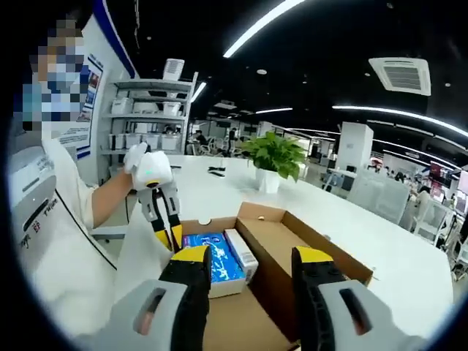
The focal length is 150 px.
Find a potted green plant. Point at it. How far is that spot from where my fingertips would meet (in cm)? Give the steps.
Where the fingertips would meet: at (259, 241), depth ≈ 12.8 cm
Potted green plant: at (275, 155), depth ≈ 76.4 cm
Forward = object depth − fingertip depth = 76.4 − 12.8 = 63.6 cm
Right of the fingertips ≈ 13.3 cm
Down from the fingertips ≈ -17.2 cm
Distance = √(forward² + right² + down²) = √(63.6² + 13.3² + (-17.2)²) = 67.2 cm
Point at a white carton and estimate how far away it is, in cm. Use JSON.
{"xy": [247, 261], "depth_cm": 24.6}
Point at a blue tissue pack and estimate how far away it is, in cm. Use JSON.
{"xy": [227, 270], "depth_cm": 22.5}
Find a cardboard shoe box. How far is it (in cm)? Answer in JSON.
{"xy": [268, 233], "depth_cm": 32.5}
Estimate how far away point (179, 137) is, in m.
2.248
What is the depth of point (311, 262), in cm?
8.1
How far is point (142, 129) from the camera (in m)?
3.839
